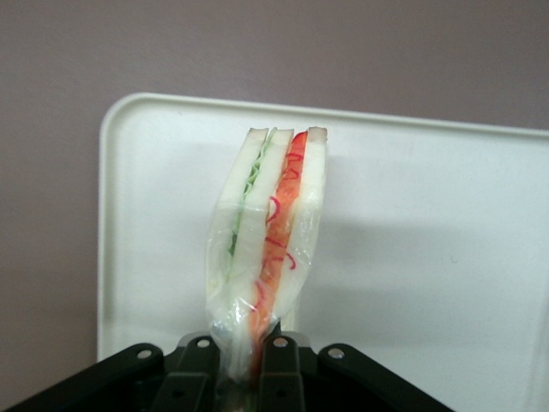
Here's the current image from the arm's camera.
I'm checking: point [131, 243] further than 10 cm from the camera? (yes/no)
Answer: yes
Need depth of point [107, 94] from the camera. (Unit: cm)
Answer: I'd estimate 24.9 cm.
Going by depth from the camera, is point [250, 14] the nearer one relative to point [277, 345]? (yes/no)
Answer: no
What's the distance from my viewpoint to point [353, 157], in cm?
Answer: Around 25.7 cm.
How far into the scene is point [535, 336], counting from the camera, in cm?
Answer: Around 28.0 cm.
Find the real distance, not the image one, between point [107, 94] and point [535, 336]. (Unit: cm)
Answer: Straight line: 39.8 cm.
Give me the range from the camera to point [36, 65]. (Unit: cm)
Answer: Point [36, 65] sits about 24.6 cm away.
